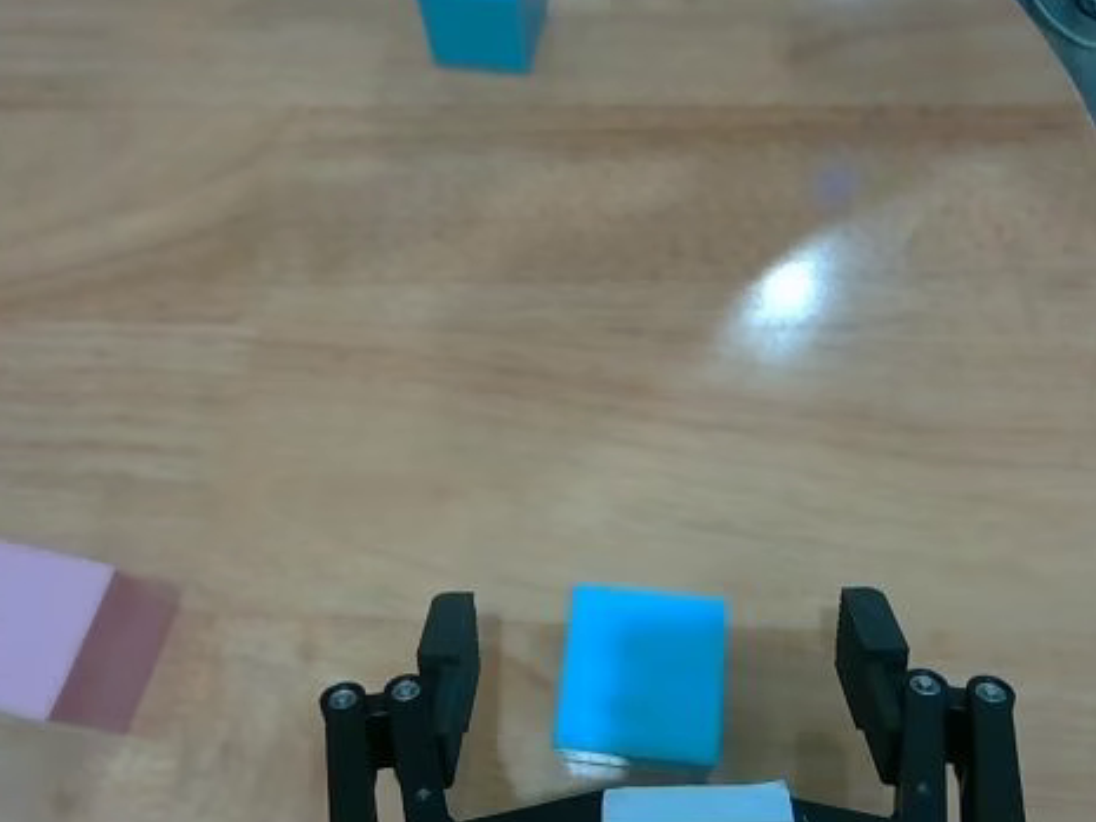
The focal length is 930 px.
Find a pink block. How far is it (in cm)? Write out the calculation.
Position in the image: (48, 637)
Edges: (25, 717), (64, 557)
Size in the image = √((64 − 25)² + (717 − 557)²) = 165 px
Actual size ≈ 3.0 cm
Depth = focal length × actual size ÷ size in the image = 930 × 3.0 ÷ 165 = 16.9 cm
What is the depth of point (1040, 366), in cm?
23.0
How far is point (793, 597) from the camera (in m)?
0.207
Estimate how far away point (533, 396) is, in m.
0.232
